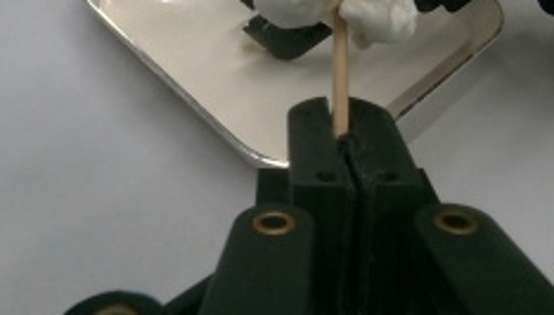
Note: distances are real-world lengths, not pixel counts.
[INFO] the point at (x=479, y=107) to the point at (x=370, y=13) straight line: 13.2cm
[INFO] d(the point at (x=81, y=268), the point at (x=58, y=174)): 3.6cm
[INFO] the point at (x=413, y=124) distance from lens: 20.6cm
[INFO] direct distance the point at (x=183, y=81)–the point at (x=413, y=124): 9.3cm
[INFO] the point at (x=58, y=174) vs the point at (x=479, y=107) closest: the point at (x=58, y=174)
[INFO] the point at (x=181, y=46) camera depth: 21.4cm
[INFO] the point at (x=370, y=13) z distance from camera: 10.2cm
